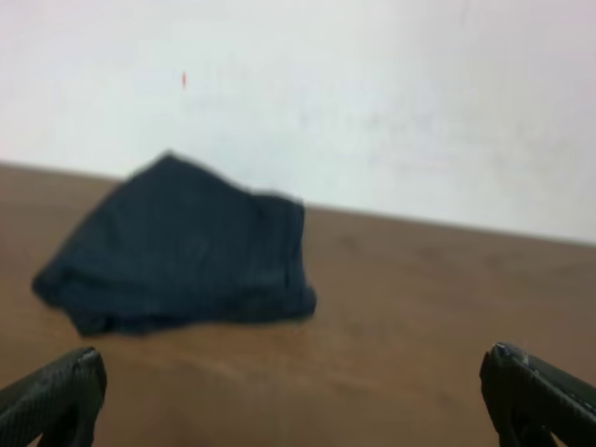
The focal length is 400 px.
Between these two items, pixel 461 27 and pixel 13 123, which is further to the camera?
pixel 13 123

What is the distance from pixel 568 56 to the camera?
1.743 feet

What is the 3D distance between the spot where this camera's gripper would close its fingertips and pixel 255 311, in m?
0.290

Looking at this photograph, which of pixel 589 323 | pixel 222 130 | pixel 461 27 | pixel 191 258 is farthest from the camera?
pixel 222 130

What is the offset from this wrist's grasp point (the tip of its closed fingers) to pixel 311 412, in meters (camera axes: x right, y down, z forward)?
(0.012, 0.113, 0.217)

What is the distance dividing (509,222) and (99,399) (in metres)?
0.670

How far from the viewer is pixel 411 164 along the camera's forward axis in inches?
23.87

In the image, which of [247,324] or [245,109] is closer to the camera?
[247,324]

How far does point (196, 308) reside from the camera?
0.367m

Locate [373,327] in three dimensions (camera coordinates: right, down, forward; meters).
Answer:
(0.076, 0.105, 0.408)

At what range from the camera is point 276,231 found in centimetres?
48.8

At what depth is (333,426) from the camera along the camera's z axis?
0.996 feet

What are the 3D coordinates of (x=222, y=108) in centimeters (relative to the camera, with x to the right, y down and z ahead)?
(-10.9, -16.7, 58.5)

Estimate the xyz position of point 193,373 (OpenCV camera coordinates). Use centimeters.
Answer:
(-8.6, 12.3, 33.0)

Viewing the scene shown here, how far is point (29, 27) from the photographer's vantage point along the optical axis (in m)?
0.553

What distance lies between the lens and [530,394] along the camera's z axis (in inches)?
3.01

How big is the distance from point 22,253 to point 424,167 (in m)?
0.534

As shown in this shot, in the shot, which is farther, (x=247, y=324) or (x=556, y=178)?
(x=556, y=178)

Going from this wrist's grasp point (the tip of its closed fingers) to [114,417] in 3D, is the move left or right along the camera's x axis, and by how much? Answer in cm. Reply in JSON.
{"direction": "left", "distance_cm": 13.0}

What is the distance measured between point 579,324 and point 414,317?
0.198m

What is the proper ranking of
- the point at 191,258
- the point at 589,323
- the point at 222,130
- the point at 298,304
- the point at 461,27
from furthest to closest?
the point at 222,130
the point at 461,27
the point at 589,323
the point at 191,258
the point at 298,304

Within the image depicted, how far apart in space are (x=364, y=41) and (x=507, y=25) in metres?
0.183

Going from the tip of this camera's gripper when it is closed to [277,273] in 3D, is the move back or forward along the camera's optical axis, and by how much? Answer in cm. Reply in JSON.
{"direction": "forward", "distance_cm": 28.2}

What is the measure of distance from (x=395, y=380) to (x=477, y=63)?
1.405 ft

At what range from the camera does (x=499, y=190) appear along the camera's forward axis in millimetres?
618

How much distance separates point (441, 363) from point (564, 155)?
0.405 m

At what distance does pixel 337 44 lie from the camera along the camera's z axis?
539mm
